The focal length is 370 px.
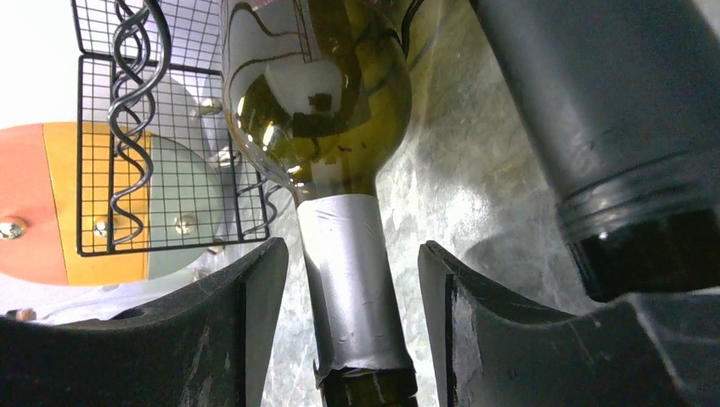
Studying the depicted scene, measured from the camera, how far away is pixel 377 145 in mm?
129

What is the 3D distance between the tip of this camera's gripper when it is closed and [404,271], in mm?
46

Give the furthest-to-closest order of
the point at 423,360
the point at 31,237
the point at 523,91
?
the point at 31,237 > the point at 423,360 > the point at 523,91

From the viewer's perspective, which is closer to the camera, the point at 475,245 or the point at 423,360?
the point at 475,245

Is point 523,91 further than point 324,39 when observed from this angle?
No

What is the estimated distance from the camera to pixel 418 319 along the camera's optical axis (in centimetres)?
17.6

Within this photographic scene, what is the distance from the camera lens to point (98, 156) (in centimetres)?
34.2

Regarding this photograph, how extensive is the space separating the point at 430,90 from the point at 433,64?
11 millimetres

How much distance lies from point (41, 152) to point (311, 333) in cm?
28.7

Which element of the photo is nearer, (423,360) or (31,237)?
(423,360)

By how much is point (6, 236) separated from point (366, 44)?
0.421m

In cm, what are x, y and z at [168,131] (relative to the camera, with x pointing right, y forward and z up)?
(-21.2, 39.2, 7.5)

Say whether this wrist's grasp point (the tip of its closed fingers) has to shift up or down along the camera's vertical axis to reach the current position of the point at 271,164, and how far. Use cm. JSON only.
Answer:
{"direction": "up", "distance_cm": 3.2}

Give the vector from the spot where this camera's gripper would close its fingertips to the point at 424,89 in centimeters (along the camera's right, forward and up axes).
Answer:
(3.2, 2.0, 7.0)

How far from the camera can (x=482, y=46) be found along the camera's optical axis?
141 millimetres

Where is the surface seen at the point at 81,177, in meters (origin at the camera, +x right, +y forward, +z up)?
(-0.260, 0.332, 0.022)

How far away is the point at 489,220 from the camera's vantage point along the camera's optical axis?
0.460 ft

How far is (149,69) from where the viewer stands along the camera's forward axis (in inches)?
14.41

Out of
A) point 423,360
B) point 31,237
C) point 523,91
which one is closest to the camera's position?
point 523,91

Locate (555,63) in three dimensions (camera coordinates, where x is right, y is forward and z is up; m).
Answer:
(0.030, 0.058, 0.022)

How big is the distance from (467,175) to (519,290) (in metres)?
0.048

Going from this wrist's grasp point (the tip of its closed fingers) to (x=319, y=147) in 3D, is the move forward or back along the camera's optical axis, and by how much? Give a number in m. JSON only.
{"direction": "back", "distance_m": 0.027}

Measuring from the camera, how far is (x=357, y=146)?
0.409 feet

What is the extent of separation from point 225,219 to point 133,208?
4.03 inches

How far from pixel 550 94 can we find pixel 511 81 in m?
0.010

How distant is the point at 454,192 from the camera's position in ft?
0.508

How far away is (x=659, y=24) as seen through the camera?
5.0cm
